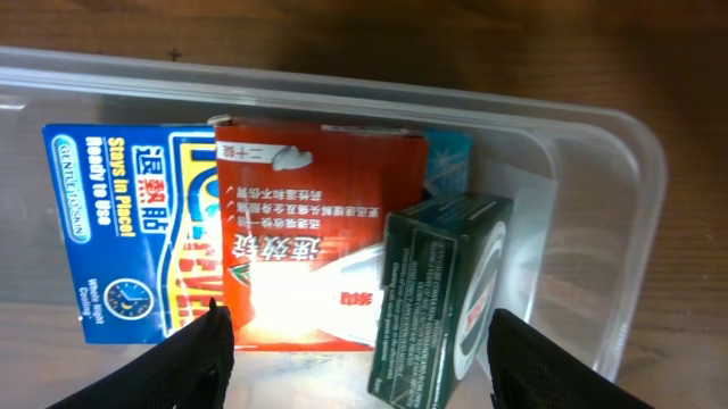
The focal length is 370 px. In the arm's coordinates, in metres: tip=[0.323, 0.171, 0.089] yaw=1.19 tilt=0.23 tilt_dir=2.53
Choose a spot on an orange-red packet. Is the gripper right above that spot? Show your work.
Orange-red packet: at (314, 182)
Spot straight below the gripper: (354, 273)
Offset right in the picture ≈ -0.013 m
Offset up in the picture ≈ 0.033 m
Picture right, in the arm's axes = (cos(yaw), sin(yaw)) = (cos(1.19), sin(1.19)) = (0.372, 0.928)
Picture up, in the arm's axes = (-sin(yaw), cos(yaw)) = (-0.928, 0.372)
Move = offset right * picture right + offset up * picture up = -0.013 * (0.372, 0.928) + 0.033 * (-0.928, 0.372) = (-0.035, 0.000) m
Goal = tip + move = (0.323, 0.171) + (-0.035, 0.000) = (0.288, 0.171) m
Length of the move = sqrt((-0.035)^2 + 0.000^2) = 0.035 m
Lined up (within 0.02 m)? 0.035 >= 0.02, so no
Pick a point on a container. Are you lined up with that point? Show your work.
Container: at (570, 158)
Spot straight below the gripper: (354, 273)
Offset right in the picture ≈ 0.113 m
Offset up in the picture ≈ 0.038 m
Picture right, in the arm's axes = (cos(yaw), sin(yaw)) = (cos(1.19), sin(1.19)) = (0.372, 0.928)
Picture up, in the arm's axes = (-sin(yaw), cos(yaw)) = (-0.928, 0.372)
Move = offset right * picture right + offset up * picture up = 0.113 * (0.372, 0.928) + 0.038 * (-0.928, 0.372) = (0.007, 0.119) m
Goal = tip + move = (0.323, 0.171) + (0.007, 0.119) = (0.330, 0.290) m
Length of the move = sqrt(0.007^2 + 0.119^2) = 0.119 m
Lined up (within 0.02 m)? 0.119 >= 0.02, so no
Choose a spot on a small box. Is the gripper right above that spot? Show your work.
Small box: at (446, 234)
Spot straight below the gripper: (354, 273)
Offset right in the picture ≈ 0.028 m
Offset up in the picture ≈ 0.021 m
Picture right, in the arm's axes = (cos(yaw), sin(yaw)) = (cos(1.19), sin(1.19)) = (0.372, 0.928)
Picture up, in the arm's axes = (-sin(yaw), cos(yaw)) = (-0.928, 0.372)
Move = offset right * picture right + offset up * picture up = 0.028 * (0.372, 0.928) + 0.021 * (-0.928, 0.372) = (-0.009, 0.034) m
Goal = tip + move = (0.323, 0.171) + (-0.009, 0.034) = (0.314, 0.205) m
Length of the move = sqrt((-0.009)^2 + 0.034^2) = 0.035 m
Lined up (within 0.02 m)? 0.035 >= 0.02, so no
